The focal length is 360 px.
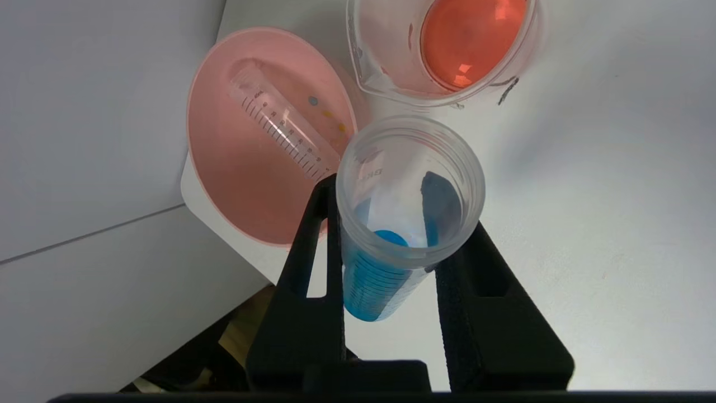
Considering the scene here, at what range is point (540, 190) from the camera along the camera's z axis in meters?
0.249

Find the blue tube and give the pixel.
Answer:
(392,224)

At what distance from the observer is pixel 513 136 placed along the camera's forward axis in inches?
9.76

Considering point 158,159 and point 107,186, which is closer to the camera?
point 107,186

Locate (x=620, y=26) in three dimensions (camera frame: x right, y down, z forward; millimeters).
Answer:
(154, -100, 207)

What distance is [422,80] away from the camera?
0.827ft

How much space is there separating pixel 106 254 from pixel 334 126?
292mm

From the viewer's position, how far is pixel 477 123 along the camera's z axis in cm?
25.7

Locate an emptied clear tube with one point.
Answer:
(285, 132)

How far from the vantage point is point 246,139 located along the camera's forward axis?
311mm

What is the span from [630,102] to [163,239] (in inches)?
19.12

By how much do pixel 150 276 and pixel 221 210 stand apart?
0.888 ft

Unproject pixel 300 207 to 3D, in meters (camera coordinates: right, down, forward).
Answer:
(-0.045, 0.008, 0.303)

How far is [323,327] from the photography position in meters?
0.073

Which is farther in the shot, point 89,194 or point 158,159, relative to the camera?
point 158,159

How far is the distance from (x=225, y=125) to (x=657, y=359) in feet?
1.178

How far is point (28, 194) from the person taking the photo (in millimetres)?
279

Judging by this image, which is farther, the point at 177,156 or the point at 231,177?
the point at 177,156

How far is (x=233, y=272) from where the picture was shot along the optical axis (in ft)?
2.314
